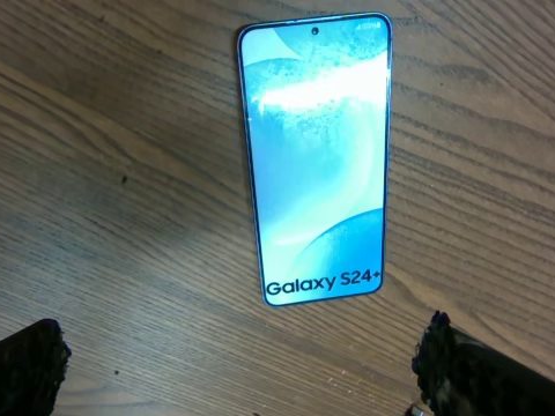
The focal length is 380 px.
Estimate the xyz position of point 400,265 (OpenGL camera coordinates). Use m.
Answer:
(0.078, -0.036, -0.245)

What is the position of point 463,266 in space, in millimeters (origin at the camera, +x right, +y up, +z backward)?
(121, -38, -254)

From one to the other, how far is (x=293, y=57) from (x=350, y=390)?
0.231 meters

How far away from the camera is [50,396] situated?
0.281 ft

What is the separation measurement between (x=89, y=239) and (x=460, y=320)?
25.0 centimetres

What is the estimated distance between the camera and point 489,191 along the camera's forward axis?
23.7 cm

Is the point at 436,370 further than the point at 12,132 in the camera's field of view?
No

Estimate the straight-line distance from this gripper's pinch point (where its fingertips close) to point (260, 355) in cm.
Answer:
17.0

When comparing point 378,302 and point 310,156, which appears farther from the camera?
point 378,302

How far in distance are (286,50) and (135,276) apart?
15.0 centimetres

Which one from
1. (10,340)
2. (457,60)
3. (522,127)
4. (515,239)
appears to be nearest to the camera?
(10,340)

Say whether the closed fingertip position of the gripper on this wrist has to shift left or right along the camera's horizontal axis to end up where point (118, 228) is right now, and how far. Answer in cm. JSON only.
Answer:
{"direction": "left", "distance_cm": 8.1}

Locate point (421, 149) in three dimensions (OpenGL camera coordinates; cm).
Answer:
(8.1, 3.3, -22.0)

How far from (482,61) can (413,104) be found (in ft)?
0.139

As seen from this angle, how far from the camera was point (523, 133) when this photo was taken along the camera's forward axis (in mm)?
228

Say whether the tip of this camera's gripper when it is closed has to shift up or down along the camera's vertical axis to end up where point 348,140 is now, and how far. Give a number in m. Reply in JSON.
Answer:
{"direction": "up", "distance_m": 0.069}

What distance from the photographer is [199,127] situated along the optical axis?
193mm

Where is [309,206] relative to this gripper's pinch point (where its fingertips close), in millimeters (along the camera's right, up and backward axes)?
(25, 35, -115)

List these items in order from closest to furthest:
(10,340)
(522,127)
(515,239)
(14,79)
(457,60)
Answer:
(10,340), (14,79), (457,60), (522,127), (515,239)

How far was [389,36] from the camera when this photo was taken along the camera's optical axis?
7.28 inches

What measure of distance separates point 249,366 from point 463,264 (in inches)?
6.18

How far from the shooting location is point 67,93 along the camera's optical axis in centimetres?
17.6

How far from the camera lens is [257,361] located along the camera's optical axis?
253 millimetres

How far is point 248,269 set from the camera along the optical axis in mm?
227

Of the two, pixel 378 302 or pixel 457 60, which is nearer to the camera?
pixel 457 60

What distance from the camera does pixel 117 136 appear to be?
0.187 m
